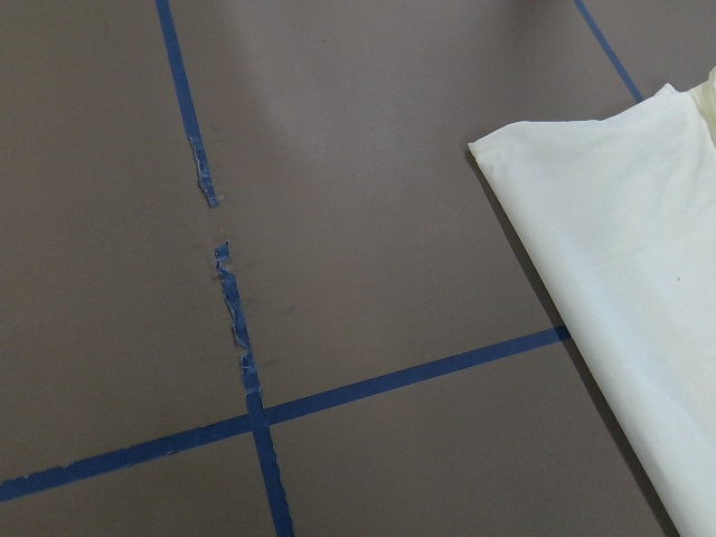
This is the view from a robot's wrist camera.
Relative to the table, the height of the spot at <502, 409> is 0.0cm.
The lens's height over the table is 31.2cm.
